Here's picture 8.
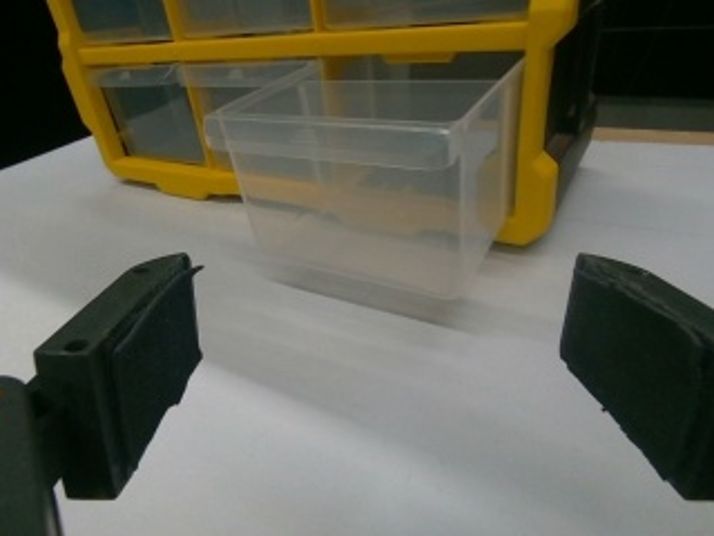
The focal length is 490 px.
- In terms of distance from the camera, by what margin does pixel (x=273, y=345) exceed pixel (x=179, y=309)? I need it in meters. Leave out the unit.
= 0.146
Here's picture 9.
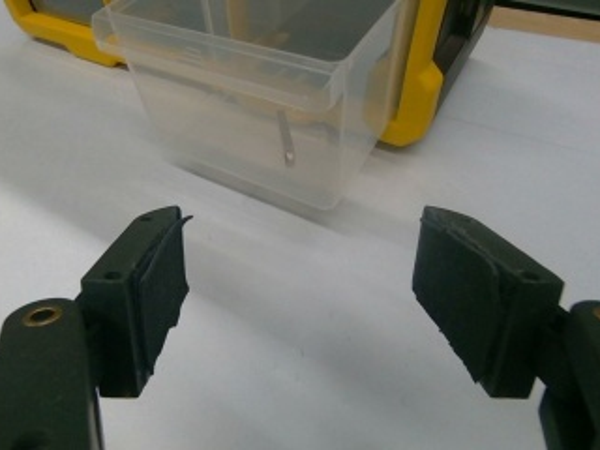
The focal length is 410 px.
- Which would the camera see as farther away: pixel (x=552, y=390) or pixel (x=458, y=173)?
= pixel (x=458, y=173)
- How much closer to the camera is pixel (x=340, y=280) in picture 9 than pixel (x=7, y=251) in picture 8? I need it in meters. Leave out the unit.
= 0.148
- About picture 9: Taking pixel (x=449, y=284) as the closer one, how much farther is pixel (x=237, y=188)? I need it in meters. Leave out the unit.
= 0.152
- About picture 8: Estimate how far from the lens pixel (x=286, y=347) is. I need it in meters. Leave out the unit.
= 0.234
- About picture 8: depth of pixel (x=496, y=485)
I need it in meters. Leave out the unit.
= 0.165
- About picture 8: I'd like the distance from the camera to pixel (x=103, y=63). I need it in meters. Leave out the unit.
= 0.382
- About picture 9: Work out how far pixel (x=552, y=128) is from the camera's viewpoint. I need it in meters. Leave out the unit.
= 0.281
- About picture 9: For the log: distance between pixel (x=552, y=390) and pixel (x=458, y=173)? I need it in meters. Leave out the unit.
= 0.199
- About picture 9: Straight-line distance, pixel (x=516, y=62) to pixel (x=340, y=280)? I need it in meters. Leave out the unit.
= 0.254
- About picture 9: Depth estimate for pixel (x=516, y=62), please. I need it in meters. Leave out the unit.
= 0.336
